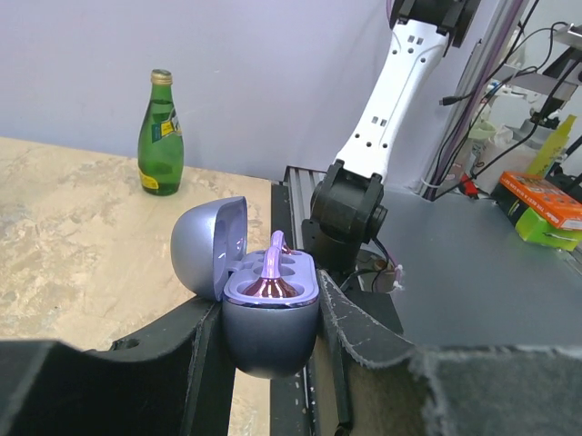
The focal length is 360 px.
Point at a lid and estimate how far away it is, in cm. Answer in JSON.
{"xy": [209, 235], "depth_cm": 9.5}
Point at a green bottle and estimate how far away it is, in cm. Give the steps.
Location: (160, 147)
Opposite edges: (160, 70), (160, 194)
Apparent size = 194 - 70 = 124 px
Actual size ~ 18.6 cm
Distance from the camera = focal length * actual size / apparent size = 360 * 18.6 / 124 = 54.0 cm
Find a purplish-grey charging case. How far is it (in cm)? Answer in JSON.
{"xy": [269, 331], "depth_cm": 9.0}
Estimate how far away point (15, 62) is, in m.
0.588
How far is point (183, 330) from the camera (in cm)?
7.9
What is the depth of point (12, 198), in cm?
48.8
